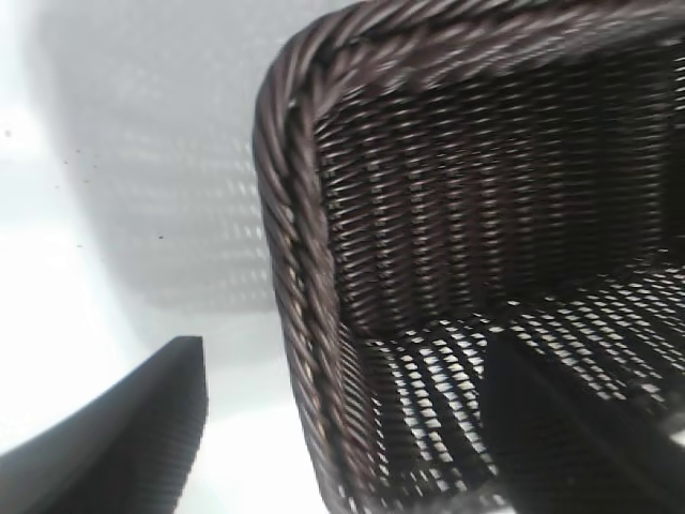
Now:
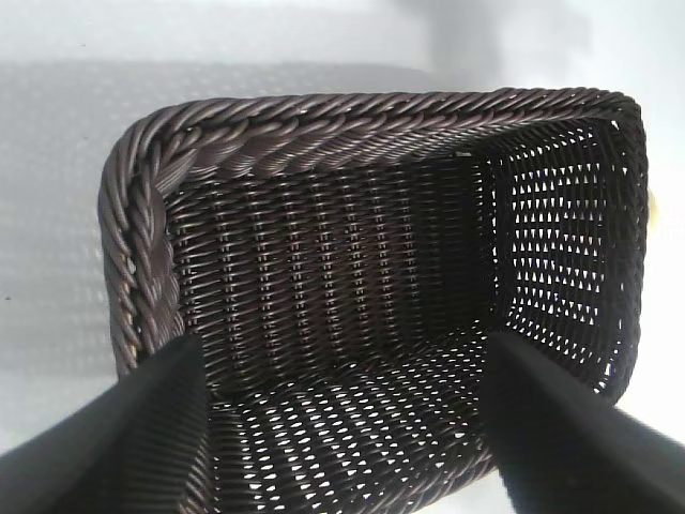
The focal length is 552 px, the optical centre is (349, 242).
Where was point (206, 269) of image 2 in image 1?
[354, 202]
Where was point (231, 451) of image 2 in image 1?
[390, 394]
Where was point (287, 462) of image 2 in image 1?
[450, 409]
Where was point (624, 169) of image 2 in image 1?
out of view
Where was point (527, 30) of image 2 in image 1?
out of view
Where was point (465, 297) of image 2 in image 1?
[650, 223]
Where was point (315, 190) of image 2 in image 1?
[475, 103]
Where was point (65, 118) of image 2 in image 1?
[200, 38]
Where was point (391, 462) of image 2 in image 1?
hidden
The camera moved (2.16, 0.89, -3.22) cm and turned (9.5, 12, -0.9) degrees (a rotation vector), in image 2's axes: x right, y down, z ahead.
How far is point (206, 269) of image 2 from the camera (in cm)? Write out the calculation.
Match in image 1: (354, 202)
Lens distortion: small
Corrected for the turn = (354, 202) rotated by (-9.5, -12, 0.9) degrees = (236, 293)
Shift in x = 236 - 206 = 30 px
Pixels from centre = 236 - 349 = -113 px
Depth = (focal length · move right - pixels from centre · move ahead) / shift = (552 · 2.16 - (-113) · (-3.22)) / 30 = (1192.32 - 363.86) / 30 = 828.46 / 30 = 27.6 cm
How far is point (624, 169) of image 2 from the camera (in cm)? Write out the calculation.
Match in image 1: out of view, so can't triangulate
Depth ≈ 29.1 cm
